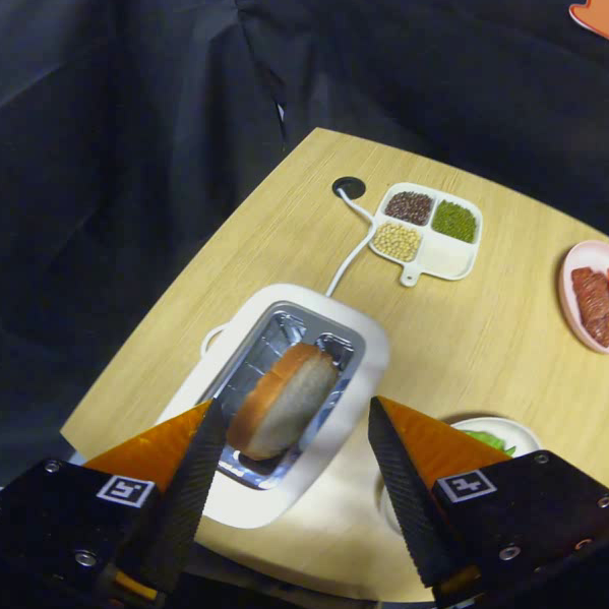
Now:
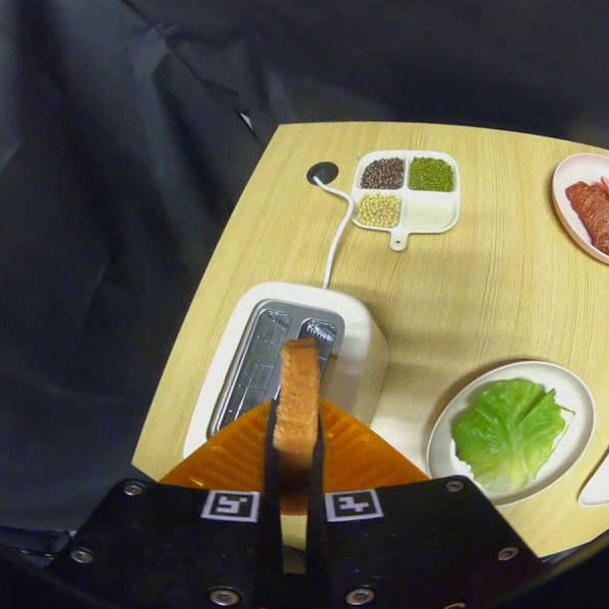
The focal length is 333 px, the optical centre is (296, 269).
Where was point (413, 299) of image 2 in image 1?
[407, 336]
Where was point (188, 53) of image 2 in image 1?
[254, 31]
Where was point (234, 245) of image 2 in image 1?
[237, 234]
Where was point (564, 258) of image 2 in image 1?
[553, 332]
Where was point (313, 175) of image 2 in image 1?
[339, 186]
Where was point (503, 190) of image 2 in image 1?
[517, 253]
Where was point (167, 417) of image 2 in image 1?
[115, 393]
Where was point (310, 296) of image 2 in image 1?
[332, 310]
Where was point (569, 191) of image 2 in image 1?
[576, 273]
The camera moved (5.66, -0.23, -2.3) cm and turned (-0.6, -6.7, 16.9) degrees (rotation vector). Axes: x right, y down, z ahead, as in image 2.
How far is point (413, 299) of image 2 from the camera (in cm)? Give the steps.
Same point in image 1: (407, 336)
Lens distortion: too large to triangulate
Depth by eye ≈ 39.8 cm
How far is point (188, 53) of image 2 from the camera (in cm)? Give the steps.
Same point in image 1: (254, 31)
Lens distortion: too large to triangulate
Depth by eye ≈ 62.1 cm
